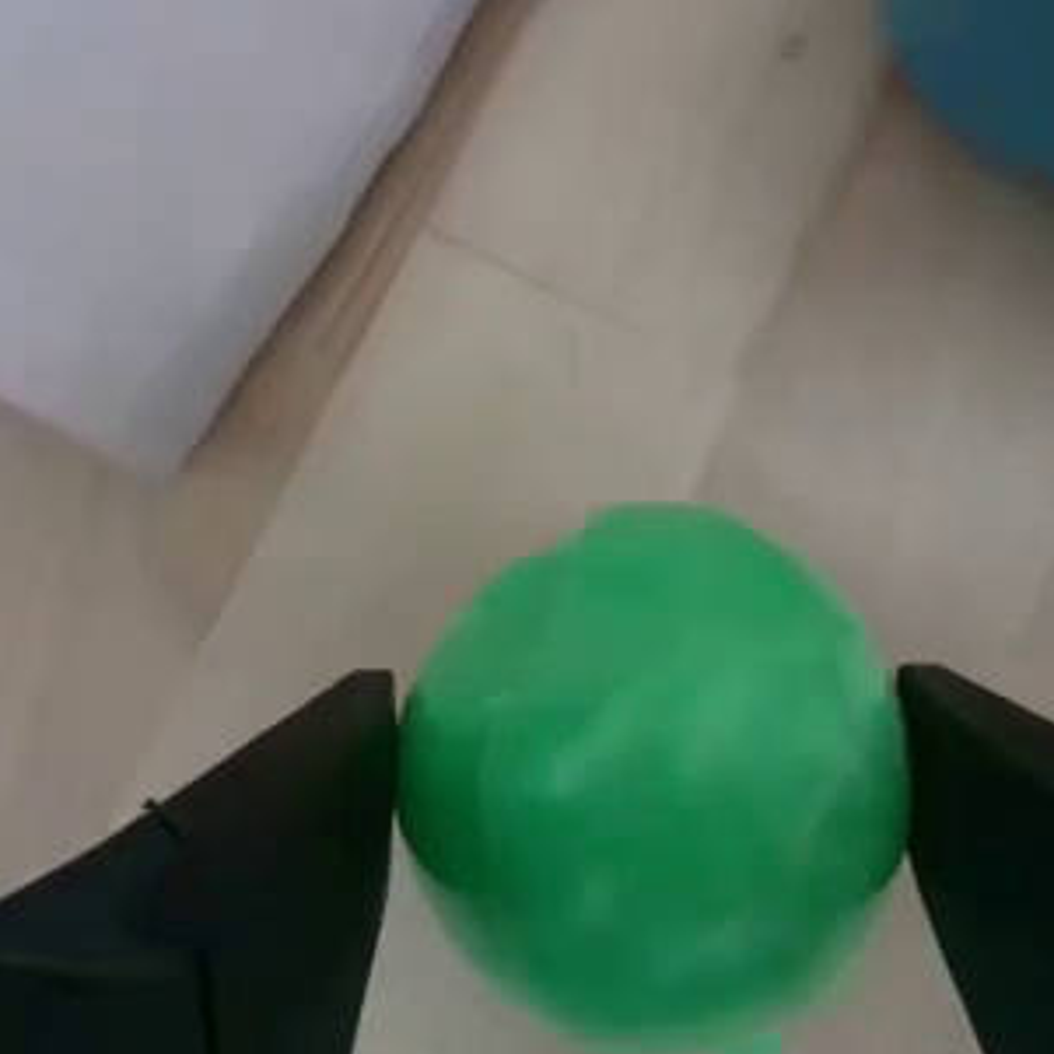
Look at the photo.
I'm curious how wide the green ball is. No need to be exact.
Around 4 cm
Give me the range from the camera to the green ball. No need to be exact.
Around 8 cm
